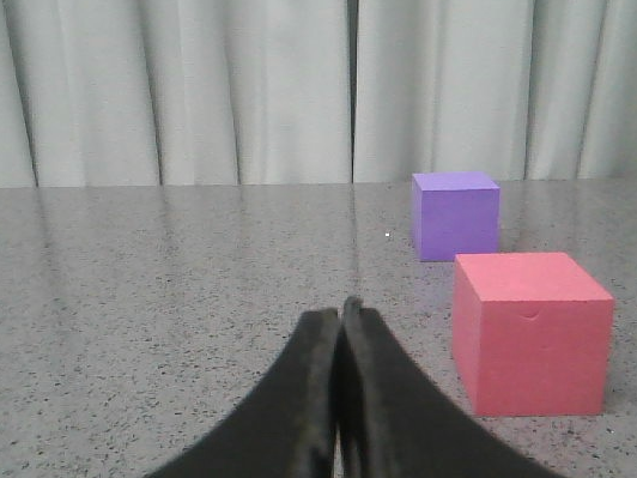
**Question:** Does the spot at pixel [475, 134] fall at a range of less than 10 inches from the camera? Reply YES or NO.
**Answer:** NO

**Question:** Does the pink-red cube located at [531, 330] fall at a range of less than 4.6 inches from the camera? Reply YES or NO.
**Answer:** NO

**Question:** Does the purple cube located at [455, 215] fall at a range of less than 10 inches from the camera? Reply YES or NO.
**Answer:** NO

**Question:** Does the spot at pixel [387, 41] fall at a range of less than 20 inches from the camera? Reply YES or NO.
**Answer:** NO

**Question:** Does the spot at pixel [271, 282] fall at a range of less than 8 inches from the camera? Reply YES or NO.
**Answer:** NO

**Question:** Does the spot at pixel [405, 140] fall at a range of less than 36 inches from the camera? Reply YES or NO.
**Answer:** YES

